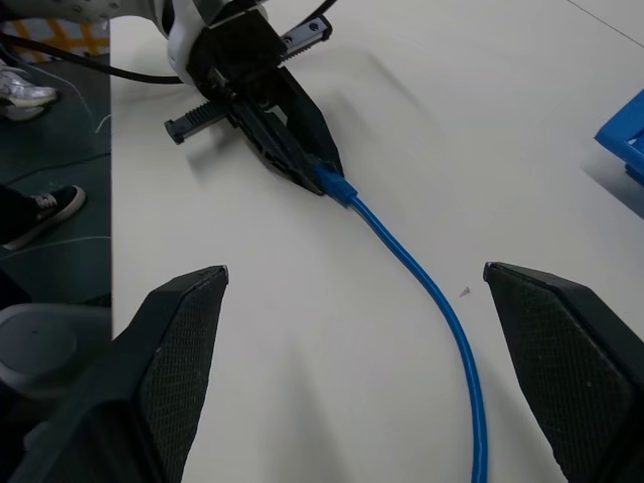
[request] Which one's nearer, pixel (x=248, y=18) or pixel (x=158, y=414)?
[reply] pixel (x=158, y=414)
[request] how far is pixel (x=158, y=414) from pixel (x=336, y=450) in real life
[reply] 4.7 in
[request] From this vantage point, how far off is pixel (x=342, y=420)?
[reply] 6.6 in
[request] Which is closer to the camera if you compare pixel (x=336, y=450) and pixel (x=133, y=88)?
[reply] pixel (x=336, y=450)
